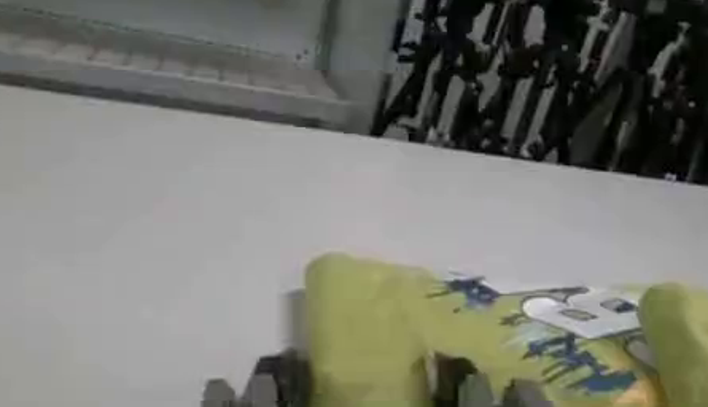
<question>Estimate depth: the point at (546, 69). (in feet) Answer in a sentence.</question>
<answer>In this image, the depth of the point at (546, 69) is roughly 4.2ft.</answer>
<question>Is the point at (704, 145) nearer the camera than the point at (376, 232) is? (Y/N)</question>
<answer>N.</answer>
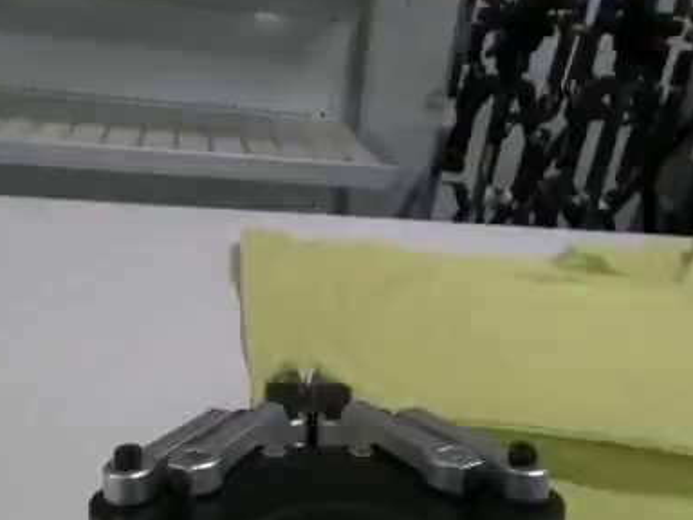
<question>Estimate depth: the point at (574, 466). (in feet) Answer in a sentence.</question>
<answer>In this image, the depth of the point at (574, 466) is roughly 0.9ft.</answer>
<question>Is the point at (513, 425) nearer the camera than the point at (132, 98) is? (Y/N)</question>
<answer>Y.</answer>
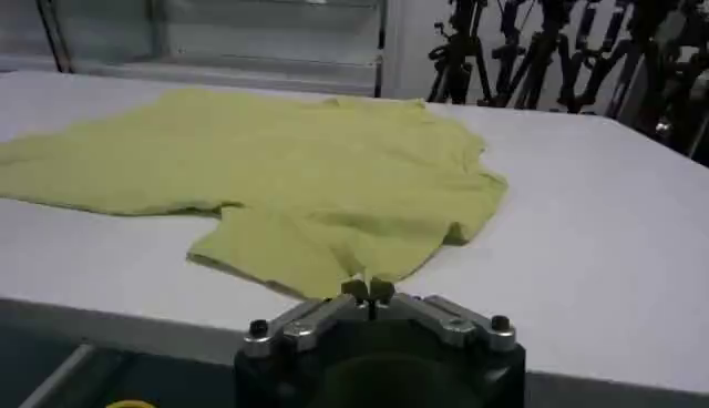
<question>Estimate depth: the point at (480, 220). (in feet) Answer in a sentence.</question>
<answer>In this image, the depth of the point at (480, 220) is roughly 1.0ft.</answer>
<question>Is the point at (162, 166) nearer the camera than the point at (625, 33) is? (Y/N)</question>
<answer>Y.</answer>
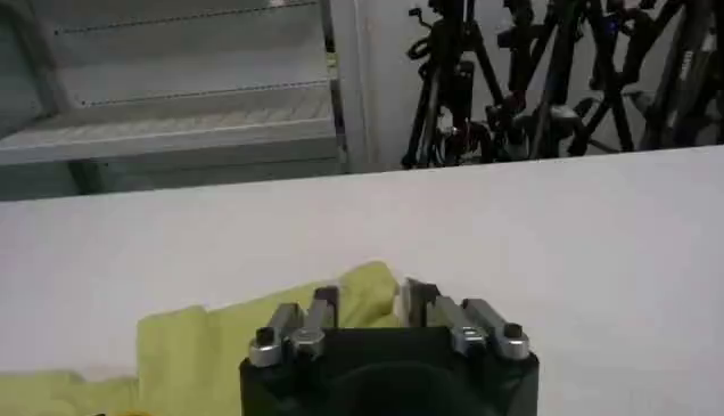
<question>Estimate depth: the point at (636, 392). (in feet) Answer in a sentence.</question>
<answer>In this image, the depth of the point at (636, 392) is roughly 0.5ft.</answer>
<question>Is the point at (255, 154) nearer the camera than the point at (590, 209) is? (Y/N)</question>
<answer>N.</answer>
